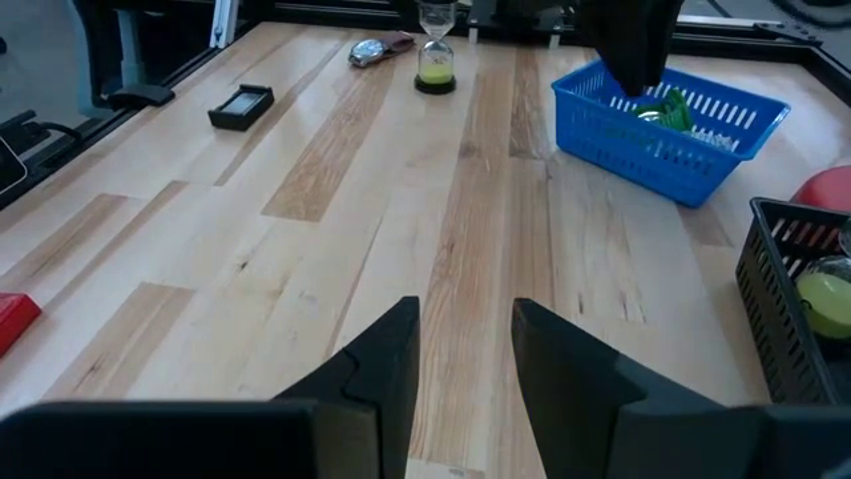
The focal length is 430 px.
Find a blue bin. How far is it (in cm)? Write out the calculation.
Position in the image: (666, 160)
Endpoints: (556, 101), (750, 158)
Size in pixels = sqrt((750 - 556)^2 + (158 - 101)^2) = 202 px
True size: about 14.1 cm
Depth = focal length * true size / size in pixels = 430 * 14.1 / 202 = 30.0 cm
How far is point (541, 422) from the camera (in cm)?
8.5
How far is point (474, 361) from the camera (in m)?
0.234
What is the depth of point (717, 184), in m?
0.305
